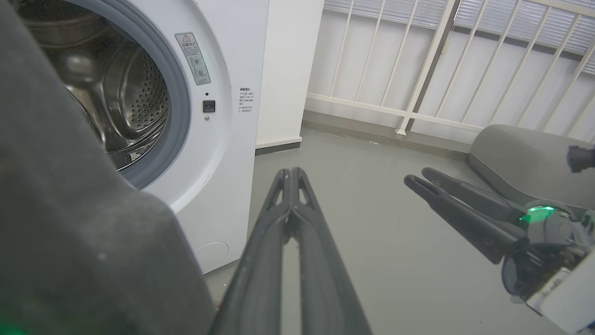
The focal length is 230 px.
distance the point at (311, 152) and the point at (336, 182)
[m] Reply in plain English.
About 0.33 m.

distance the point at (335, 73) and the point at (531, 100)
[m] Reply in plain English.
About 1.30 m.

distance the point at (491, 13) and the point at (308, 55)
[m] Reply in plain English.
About 1.13 m.

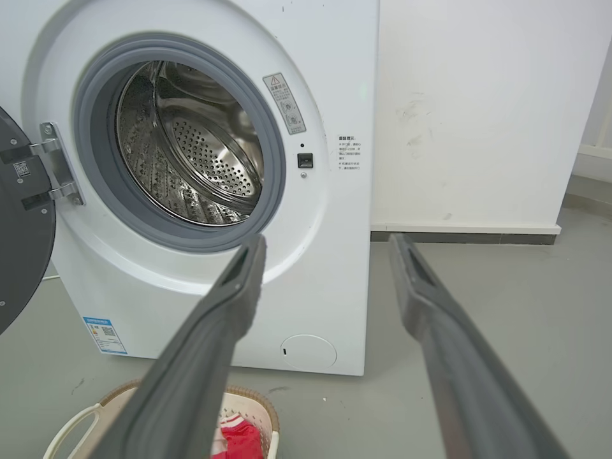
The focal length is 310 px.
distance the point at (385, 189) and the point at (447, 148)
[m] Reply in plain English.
About 0.23 m.

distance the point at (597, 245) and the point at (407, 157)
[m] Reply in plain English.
About 0.78 m.

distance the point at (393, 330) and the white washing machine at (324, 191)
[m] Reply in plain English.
About 0.49 m.

